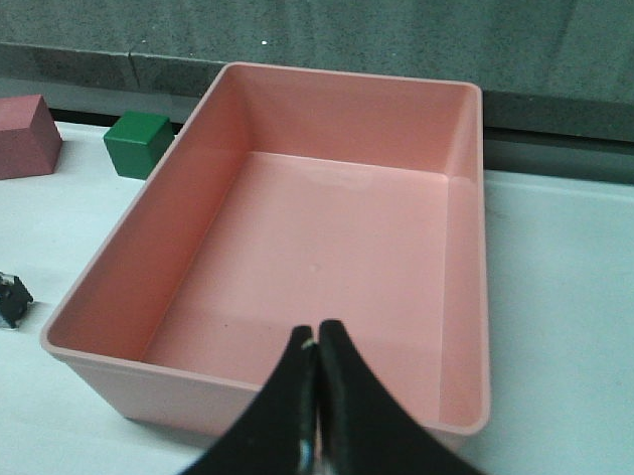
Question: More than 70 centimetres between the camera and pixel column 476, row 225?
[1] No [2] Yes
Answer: [1] No

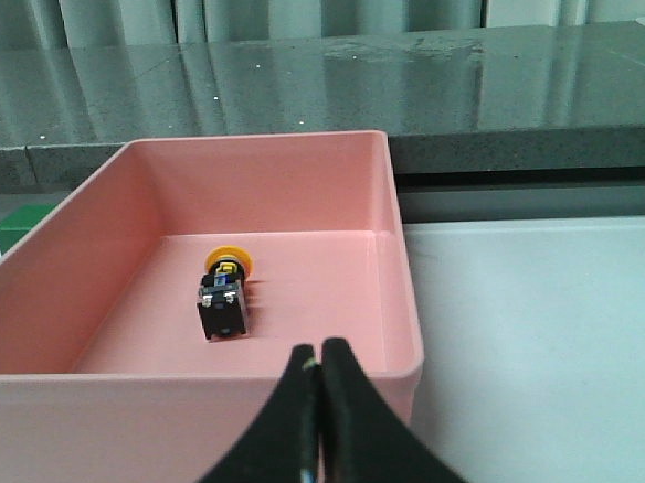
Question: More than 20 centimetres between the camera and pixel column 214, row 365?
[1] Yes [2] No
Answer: [1] Yes

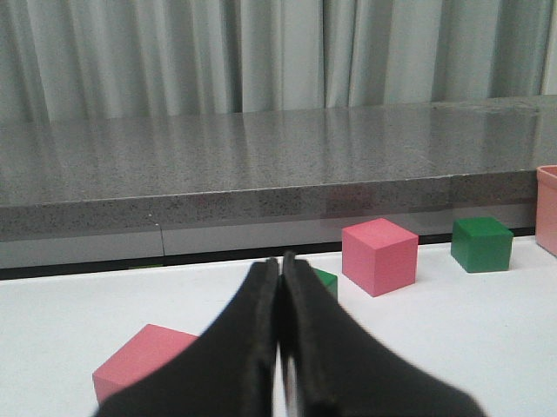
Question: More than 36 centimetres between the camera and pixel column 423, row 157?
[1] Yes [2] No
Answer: [1] Yes

